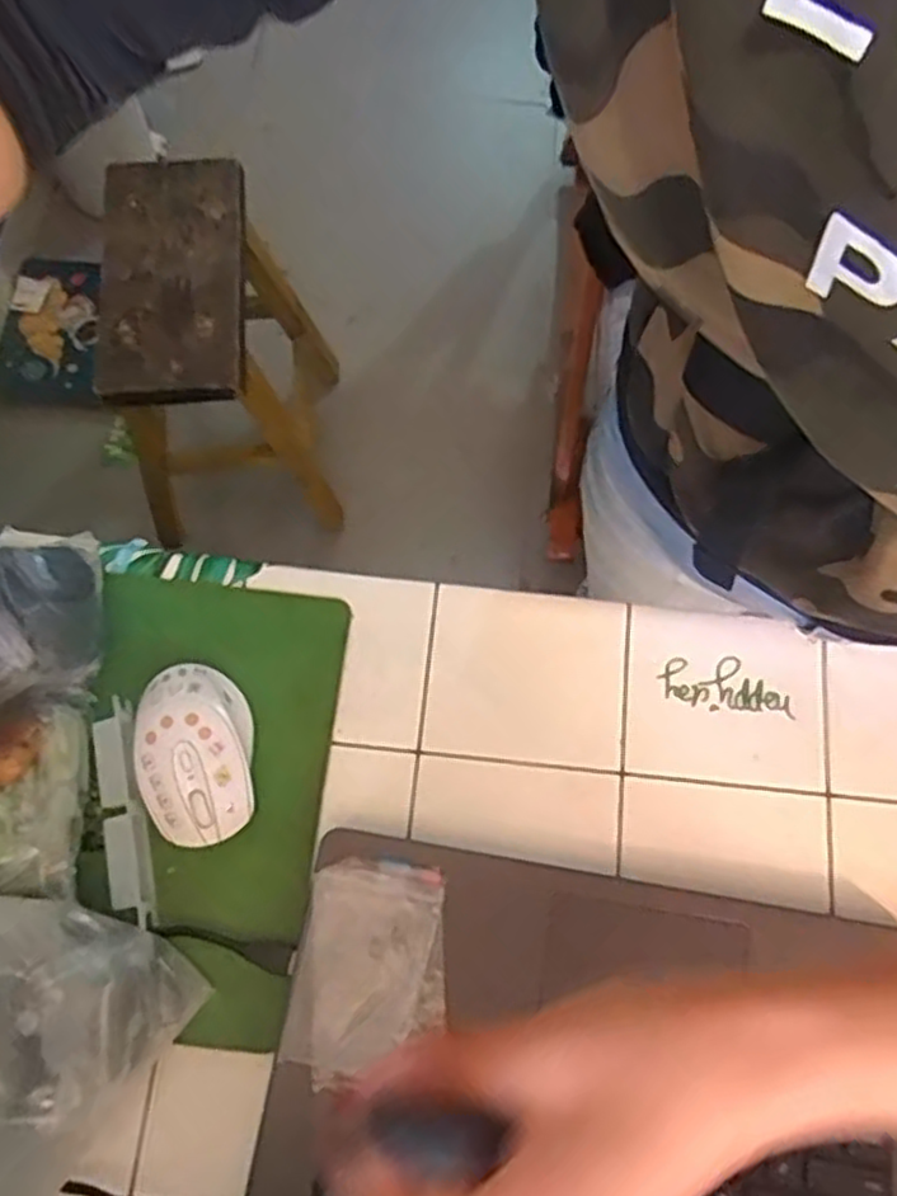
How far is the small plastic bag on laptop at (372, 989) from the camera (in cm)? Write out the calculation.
Opposite edges: (373, 861), (328, 1089)
Actual size ≈ 12.2 cm
Size in pixels = √((373 − 328)² + (1089 − 861)²) = 232 px
Focal length ≈ 850 px
Depth = focal length × actual size / size in pixels = 850 × 12.2 / 232 = 44.7 cm
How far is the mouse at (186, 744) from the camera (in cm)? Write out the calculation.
Opposite edges: (192, 663), (194, 849)
Actual size ≈ 10.6 cm
Size in pixels = √((194 − 192)² + (849 − 663)²) = 186 px
Depth = focal length × actual size / size in pixels = 850 × 10.6 / 186 = 48.4 cm
